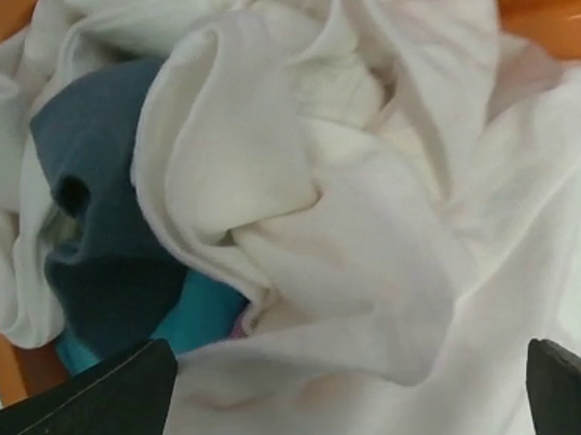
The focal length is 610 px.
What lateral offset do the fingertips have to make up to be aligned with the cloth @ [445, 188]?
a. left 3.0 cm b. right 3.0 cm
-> b. right 3.0 cm
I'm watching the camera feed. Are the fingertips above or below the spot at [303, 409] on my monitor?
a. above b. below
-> a. above
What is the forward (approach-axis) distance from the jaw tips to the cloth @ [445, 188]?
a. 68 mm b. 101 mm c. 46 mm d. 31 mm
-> a. 68 mm
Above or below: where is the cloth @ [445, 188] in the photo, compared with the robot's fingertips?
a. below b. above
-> b. above
